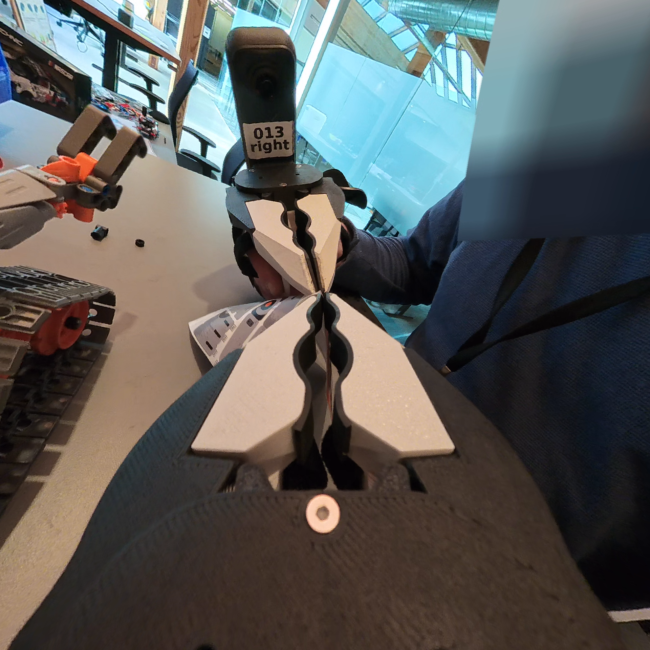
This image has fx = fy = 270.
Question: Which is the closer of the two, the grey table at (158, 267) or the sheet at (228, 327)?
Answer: The sheet

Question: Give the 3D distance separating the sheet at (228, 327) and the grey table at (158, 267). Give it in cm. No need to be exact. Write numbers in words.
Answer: Twelve centimetres

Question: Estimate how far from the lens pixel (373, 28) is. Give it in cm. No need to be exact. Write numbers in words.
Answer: Three hundred thirty-two centimetres

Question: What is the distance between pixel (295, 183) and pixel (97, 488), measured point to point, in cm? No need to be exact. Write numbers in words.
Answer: Twenty-two centimetres

